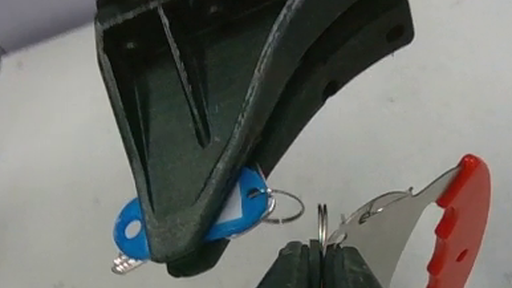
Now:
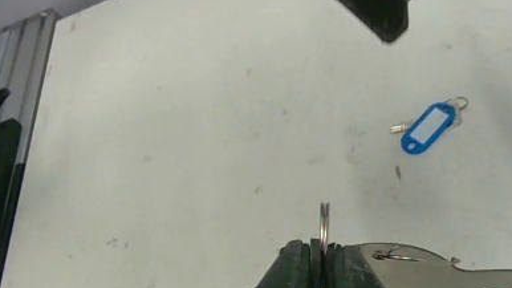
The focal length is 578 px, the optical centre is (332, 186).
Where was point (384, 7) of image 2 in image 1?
moved
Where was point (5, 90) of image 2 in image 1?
out of view
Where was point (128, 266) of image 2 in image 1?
out of view
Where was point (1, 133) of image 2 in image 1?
out of view
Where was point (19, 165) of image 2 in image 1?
out of view
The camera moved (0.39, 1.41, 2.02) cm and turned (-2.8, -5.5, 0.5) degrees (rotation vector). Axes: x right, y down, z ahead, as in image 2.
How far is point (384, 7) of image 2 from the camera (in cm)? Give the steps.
In image 1: it moved, so can't triangulate
Depth by eye ≈ 24.0 cm
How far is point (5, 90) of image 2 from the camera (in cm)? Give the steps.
In image 1: out of view, so can't triangulate
Depth by eye ≈ 64.3 cm
